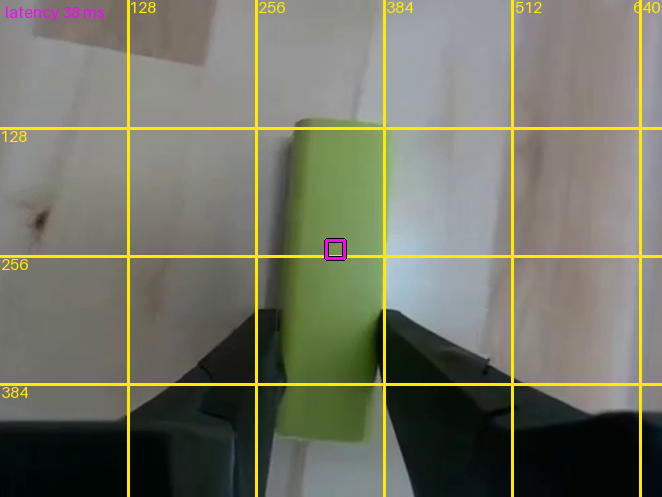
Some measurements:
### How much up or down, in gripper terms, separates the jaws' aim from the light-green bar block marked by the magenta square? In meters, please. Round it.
Up: 0.02 m

